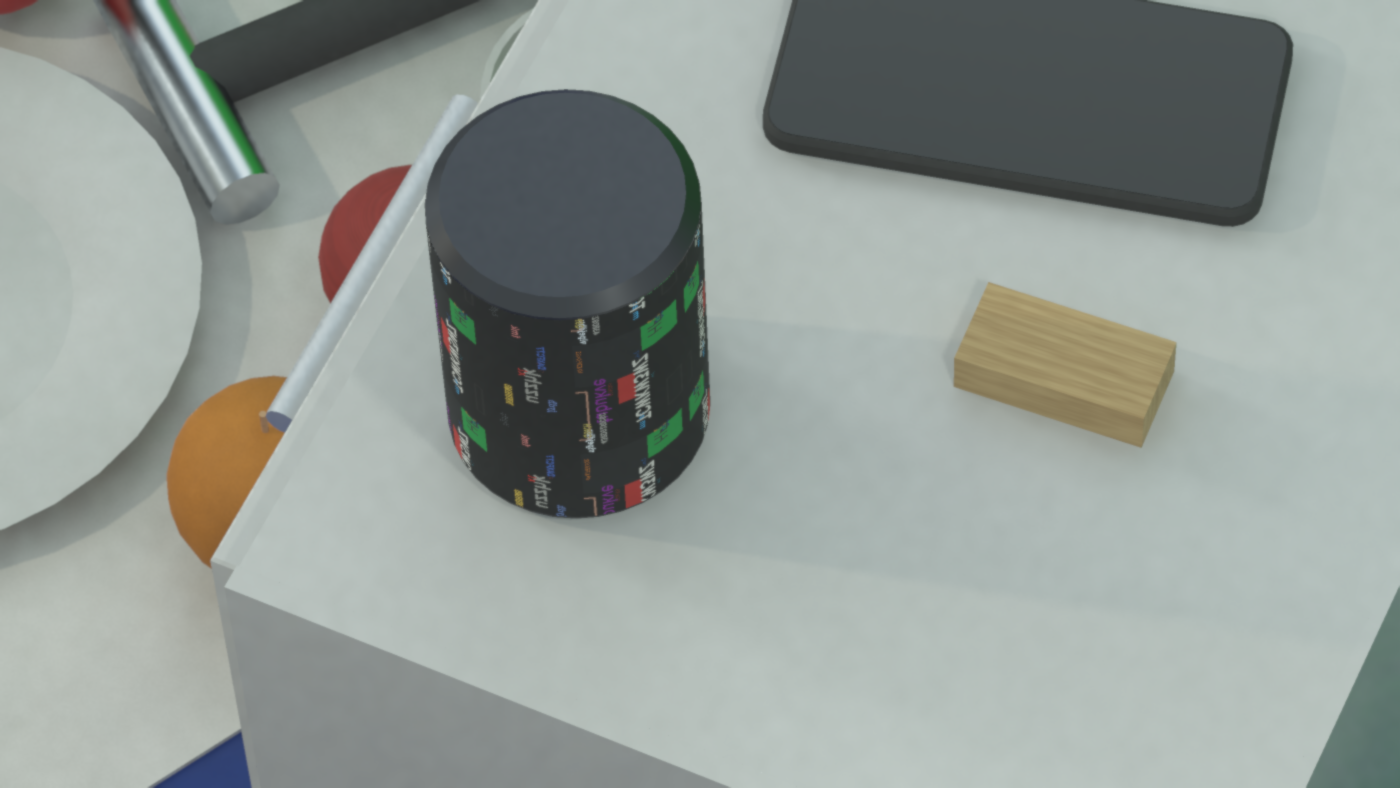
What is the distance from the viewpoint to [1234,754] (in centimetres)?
162.5

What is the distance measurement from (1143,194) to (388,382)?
0.223m

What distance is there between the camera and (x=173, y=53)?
2145 millimetres

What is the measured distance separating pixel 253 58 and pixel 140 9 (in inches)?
1.81

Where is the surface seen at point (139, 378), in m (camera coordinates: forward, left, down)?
(2.087, 0.195, -0.005)

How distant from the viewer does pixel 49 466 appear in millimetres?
2069

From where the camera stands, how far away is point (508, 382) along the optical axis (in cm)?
161.3

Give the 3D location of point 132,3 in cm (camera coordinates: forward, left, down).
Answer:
(215.8, 20.5, -14.1)

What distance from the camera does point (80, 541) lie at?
2.067 m

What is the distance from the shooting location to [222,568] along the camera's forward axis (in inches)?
66.10

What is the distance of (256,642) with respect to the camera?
1680 millimetres

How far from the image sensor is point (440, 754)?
1686 millimetres

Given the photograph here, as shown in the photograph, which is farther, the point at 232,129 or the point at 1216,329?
the point at 232,129

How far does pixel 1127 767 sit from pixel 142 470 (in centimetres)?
55.8

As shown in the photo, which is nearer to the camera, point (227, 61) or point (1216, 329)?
point (1216, 329)

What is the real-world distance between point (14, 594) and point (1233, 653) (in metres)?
0.564

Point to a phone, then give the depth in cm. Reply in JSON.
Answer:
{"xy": [1041, 98], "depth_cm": 173.3}
